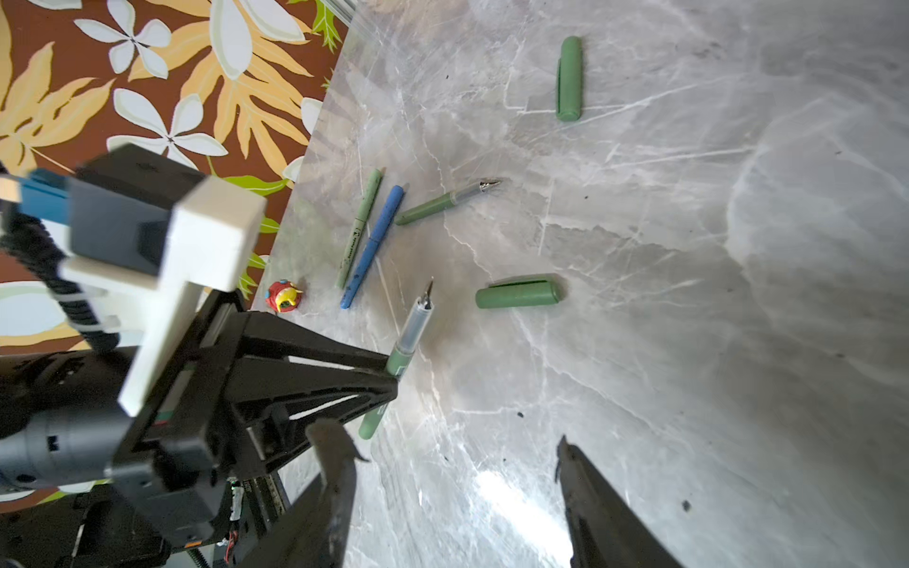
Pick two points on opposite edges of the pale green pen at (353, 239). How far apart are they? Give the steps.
True span: about 13.6 cm
Opposite edges: (338, 286), (378, 169)
Span in the image = sqrt((378 - 338)^2 + (286 - 169)^2) = 124 px
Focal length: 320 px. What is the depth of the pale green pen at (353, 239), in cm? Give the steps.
Depth = focal length * true span / span in the image = 320 * 13.6 / 124 = 35.1 cm
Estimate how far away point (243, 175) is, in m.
0.597
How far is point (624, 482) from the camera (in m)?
0.150
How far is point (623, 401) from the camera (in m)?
0.158
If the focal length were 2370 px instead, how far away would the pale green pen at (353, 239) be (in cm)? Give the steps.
Depth = focal length * true span / span in the image = 2370 * 13.6 / 124 = 259.9 cm
